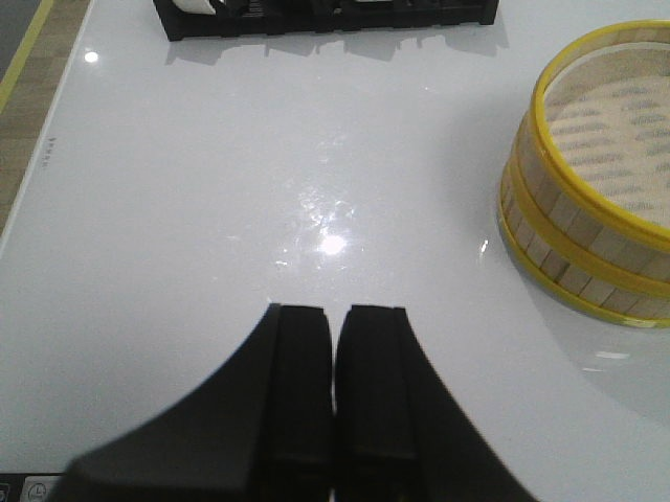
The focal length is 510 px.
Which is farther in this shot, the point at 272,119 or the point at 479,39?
the point at 479,39

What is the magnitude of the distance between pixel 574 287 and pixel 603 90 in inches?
6.51

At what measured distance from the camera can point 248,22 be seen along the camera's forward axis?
62.8 centimetres

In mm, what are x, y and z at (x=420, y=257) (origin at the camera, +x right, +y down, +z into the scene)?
(76, 27, 463)

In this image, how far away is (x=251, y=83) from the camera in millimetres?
598

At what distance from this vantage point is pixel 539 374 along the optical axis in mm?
402

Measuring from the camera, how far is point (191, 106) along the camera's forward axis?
1.919 ft

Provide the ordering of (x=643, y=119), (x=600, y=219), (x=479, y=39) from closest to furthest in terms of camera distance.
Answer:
(x=600, y=219), (x=643, y=119), (x=479, y=39)

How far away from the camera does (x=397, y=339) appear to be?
10.3cm

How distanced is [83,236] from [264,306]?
0.654ft

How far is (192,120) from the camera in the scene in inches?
22.52

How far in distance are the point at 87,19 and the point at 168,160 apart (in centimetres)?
28.6

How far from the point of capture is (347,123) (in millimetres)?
555

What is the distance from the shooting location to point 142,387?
0.418 meters

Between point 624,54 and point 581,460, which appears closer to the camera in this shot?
point 581,460

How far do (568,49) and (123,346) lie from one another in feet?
1.431

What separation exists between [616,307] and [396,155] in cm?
24.2

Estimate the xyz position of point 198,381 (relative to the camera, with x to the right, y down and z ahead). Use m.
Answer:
(-0.111, 0.124, 0.417)

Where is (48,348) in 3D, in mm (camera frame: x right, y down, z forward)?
(-244, 103, 440)

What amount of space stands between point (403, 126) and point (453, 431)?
19.42 inches

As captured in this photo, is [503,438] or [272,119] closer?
[503,438]

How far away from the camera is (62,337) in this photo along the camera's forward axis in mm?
446

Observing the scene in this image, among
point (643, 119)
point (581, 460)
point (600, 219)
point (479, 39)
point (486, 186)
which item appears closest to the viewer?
point (600, 219)
